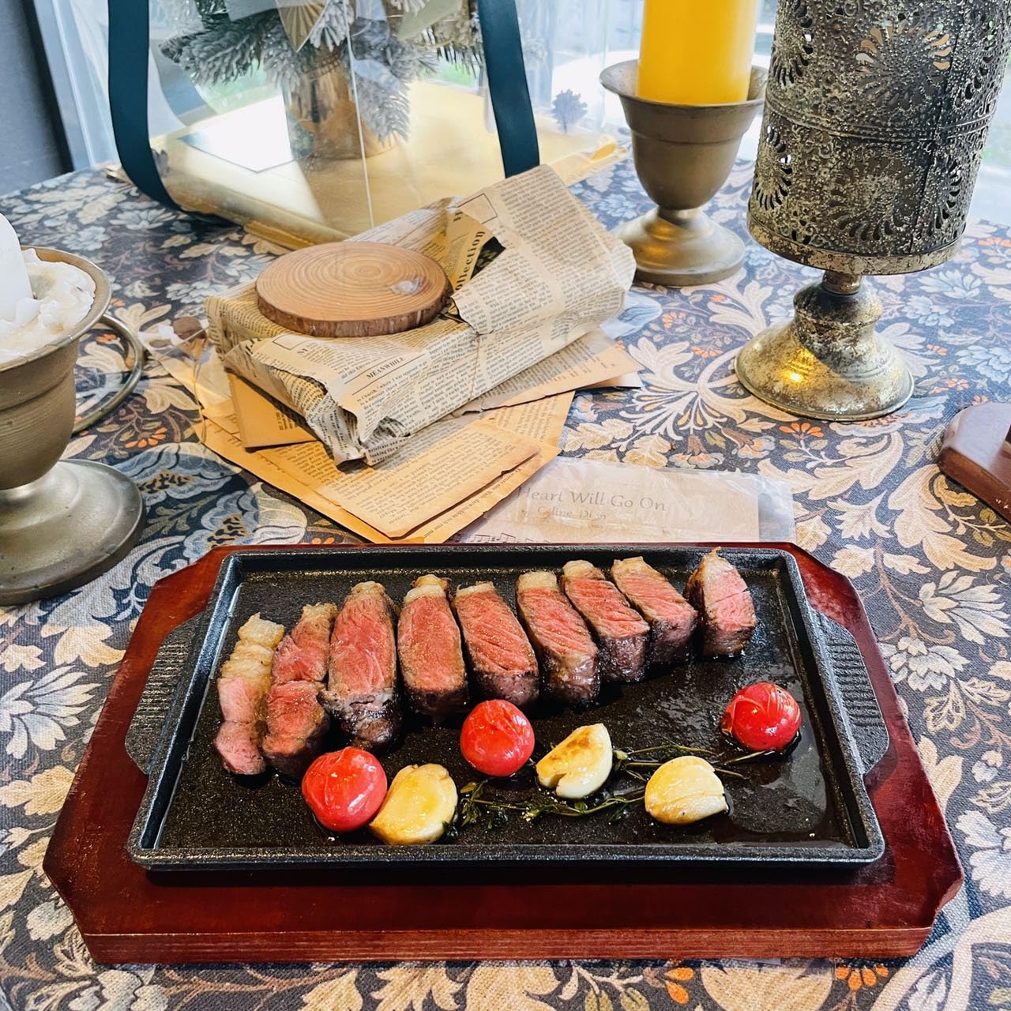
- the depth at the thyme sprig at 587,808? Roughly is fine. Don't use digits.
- Forty-nine centimetres
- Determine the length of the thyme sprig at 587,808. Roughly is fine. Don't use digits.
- Eleven centimetres
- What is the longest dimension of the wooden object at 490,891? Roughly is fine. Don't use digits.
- Twenty-nine centimetres
